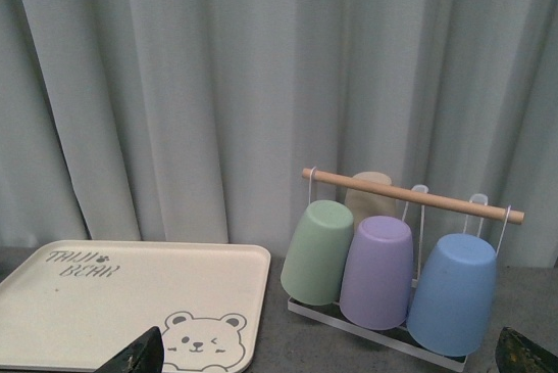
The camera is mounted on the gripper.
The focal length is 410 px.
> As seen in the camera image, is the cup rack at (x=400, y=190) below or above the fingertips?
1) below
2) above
2
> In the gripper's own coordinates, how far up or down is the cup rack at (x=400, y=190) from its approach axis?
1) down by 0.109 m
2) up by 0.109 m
1
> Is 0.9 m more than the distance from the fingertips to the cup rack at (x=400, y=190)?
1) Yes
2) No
1
